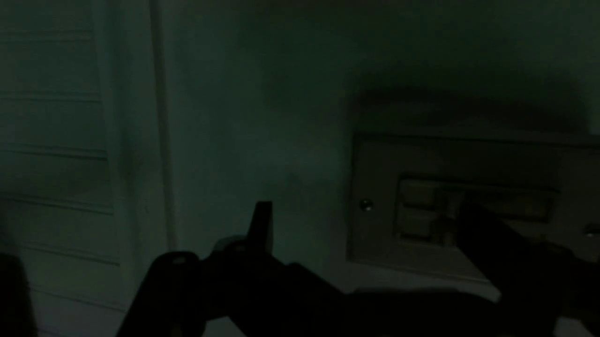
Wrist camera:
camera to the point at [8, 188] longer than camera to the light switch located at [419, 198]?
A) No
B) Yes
B
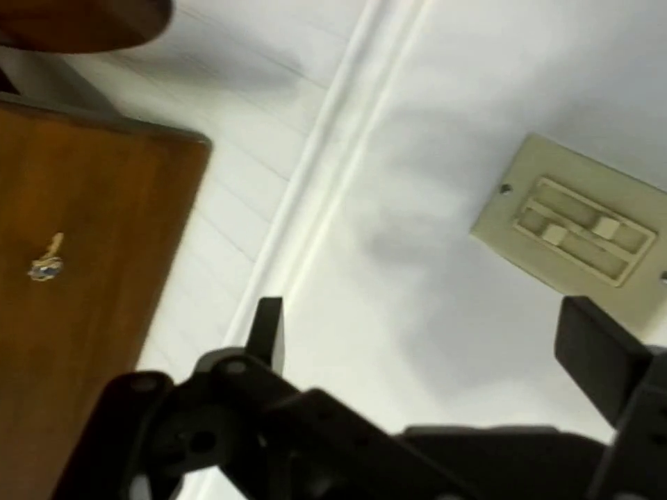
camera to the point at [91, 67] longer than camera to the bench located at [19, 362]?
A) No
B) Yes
B
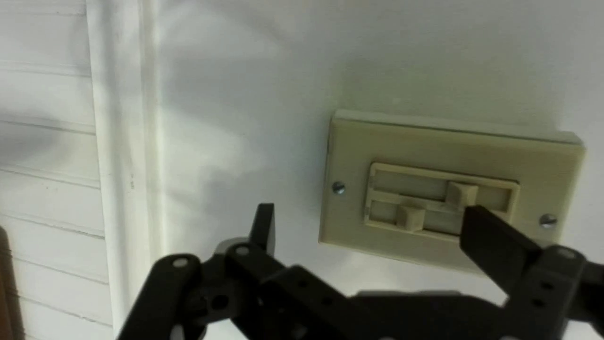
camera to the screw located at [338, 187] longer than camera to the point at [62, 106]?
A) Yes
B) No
B
